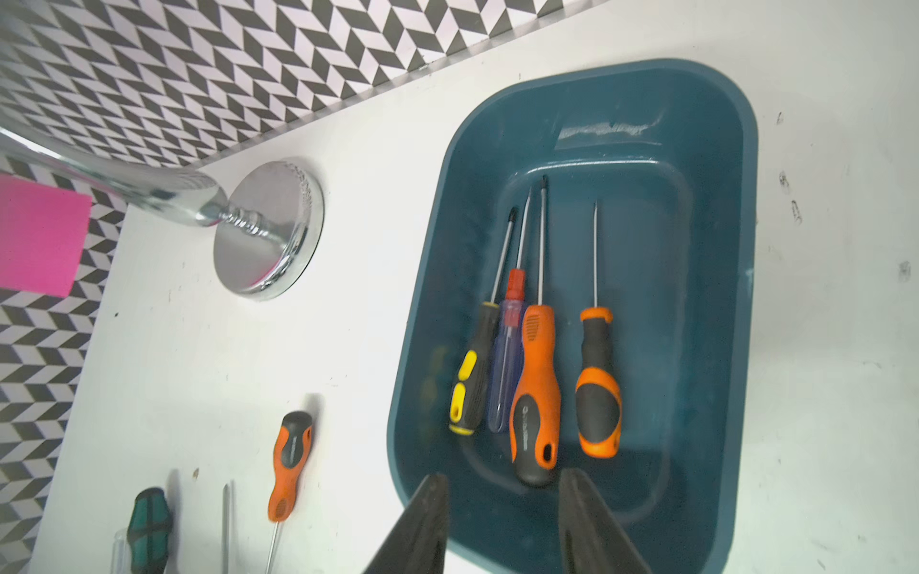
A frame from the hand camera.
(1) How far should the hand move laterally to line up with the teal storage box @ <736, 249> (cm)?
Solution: right 10.7 cm
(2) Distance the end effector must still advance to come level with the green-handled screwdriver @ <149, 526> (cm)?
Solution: approx. 11.8 cm
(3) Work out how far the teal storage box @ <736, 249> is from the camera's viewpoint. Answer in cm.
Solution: approx. 13.9 cm
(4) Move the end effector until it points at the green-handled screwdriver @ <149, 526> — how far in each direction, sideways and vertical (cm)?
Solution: left 31.9 cm, then down 23.1 cm
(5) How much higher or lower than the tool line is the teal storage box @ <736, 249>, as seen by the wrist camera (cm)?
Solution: up 4.3 cm
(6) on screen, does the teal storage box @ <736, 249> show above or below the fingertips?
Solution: above
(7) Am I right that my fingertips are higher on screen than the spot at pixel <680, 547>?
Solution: yes
